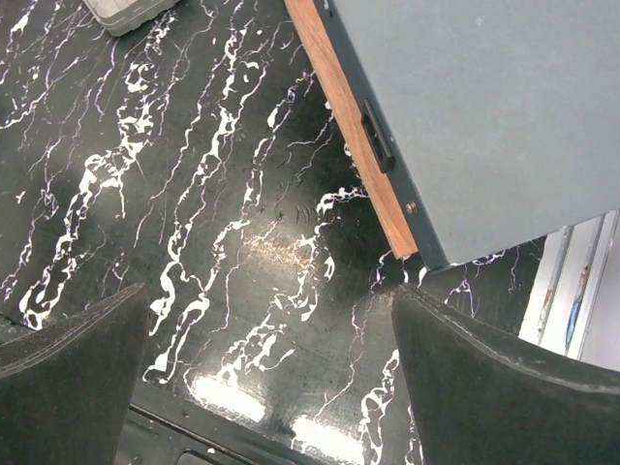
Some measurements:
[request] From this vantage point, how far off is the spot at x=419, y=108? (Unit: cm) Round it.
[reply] I'd estimate 18 centimeters.
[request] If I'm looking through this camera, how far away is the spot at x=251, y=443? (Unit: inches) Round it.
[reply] Around 17 inches.
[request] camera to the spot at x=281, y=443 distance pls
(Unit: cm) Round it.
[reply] 44 centimeters.
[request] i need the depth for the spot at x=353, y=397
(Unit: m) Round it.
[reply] Around 0.45 meters.
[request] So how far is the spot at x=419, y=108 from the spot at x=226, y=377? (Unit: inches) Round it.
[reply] The distance is about 14 inches.
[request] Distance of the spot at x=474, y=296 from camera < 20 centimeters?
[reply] no
